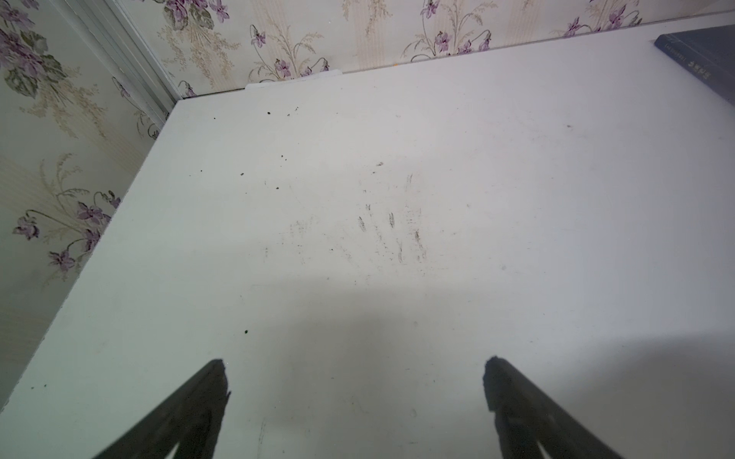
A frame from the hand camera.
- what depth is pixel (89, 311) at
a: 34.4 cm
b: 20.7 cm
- b
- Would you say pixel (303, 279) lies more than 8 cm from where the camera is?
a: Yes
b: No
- a
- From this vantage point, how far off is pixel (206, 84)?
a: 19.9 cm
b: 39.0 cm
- b
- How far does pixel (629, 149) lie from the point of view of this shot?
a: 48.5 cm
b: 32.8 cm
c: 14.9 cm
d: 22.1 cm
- d
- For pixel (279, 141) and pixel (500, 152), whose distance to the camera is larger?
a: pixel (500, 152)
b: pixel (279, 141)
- b
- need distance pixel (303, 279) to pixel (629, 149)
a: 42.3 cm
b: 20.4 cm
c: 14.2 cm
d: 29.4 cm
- d
